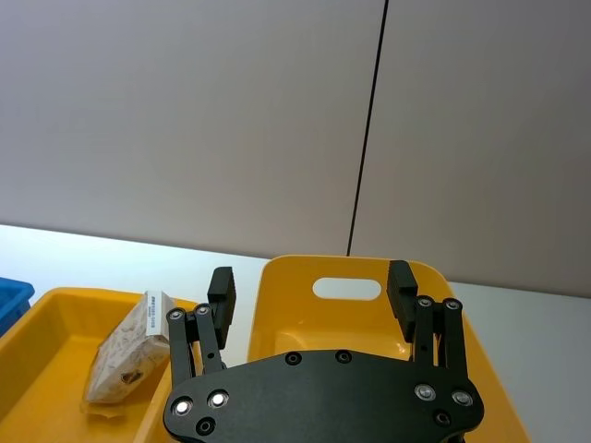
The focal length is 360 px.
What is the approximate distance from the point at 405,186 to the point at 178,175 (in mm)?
315

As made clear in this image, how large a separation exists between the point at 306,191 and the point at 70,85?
33.6 centimetres

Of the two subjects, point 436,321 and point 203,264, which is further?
point 203,264

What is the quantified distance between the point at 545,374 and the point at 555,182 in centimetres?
23.2

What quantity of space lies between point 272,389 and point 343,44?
37.5 cm

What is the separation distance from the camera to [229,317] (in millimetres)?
161

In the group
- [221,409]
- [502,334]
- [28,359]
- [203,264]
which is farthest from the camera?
[203,264]

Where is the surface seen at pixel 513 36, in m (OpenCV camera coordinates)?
(0.218, -0.186, 0.361)

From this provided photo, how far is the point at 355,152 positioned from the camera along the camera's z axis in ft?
1.50

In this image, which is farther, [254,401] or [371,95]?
[371,95]

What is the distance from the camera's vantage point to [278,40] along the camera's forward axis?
398 mm

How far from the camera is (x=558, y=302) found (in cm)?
53.6

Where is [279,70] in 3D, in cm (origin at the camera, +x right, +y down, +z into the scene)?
(-2.0, -17.3, 41.6)

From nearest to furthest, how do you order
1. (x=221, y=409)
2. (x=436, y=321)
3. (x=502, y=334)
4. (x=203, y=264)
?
1. (x=221, y=409)
2. (x=436, y=321)
3. (x=502, y=334)
4. (x=203, y=264)

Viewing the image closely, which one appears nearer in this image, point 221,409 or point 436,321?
point 221,409

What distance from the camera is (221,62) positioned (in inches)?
16.57

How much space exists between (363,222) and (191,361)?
0.41 meters

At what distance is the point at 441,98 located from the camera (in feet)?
1.33

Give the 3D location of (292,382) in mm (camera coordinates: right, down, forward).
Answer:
(-1, 49, 111)

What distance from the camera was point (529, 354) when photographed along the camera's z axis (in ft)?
1.49

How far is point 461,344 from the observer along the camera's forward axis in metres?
0.13

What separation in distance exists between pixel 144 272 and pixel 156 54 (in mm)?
299

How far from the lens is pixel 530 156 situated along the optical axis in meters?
0.42
